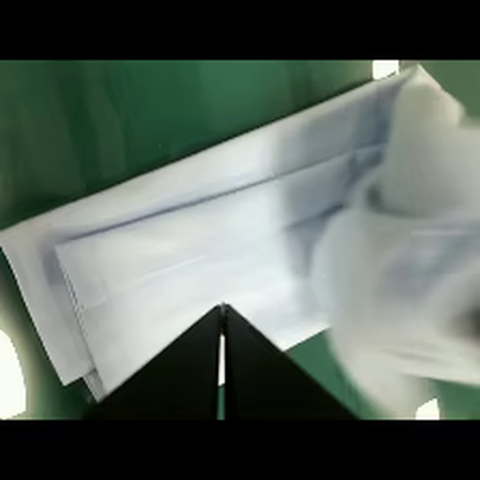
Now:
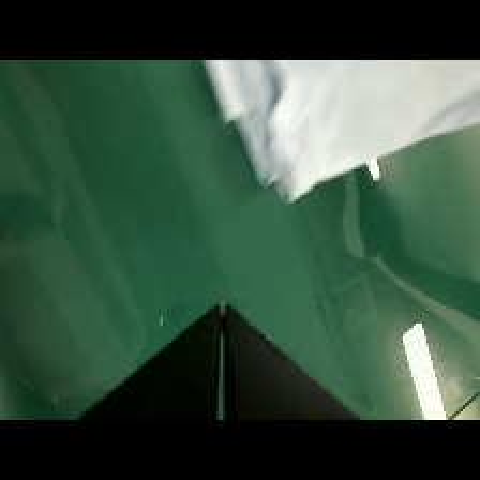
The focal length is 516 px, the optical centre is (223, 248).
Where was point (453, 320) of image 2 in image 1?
out of view
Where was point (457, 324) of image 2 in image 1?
out of view
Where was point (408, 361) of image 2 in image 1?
out of view
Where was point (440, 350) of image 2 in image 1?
out of view
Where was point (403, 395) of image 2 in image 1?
out of view
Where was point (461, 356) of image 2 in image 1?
out of view
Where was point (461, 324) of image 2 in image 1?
out of view
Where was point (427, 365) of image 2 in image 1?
out of view
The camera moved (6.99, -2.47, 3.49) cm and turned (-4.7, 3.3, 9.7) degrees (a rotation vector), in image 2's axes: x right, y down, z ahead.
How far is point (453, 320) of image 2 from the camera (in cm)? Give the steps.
Match in image 1: out of view, so can't triangulate
Estimated depth ≈ 56.1 cm
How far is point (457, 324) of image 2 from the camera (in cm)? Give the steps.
Match in image 1: out of view, so can't triangulate
Estimated depth ≈ 56.6 cm
